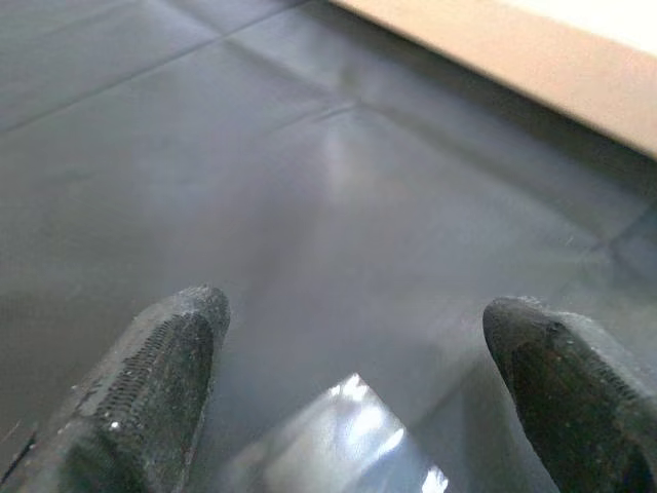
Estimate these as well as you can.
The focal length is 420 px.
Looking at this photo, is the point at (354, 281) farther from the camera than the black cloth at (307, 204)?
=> no
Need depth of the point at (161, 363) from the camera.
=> That's 7.0 cm.
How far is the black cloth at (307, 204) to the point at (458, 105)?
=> Looks like 9.0 cm.
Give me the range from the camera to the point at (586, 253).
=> 13.8 cm.
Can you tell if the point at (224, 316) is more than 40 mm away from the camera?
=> yes
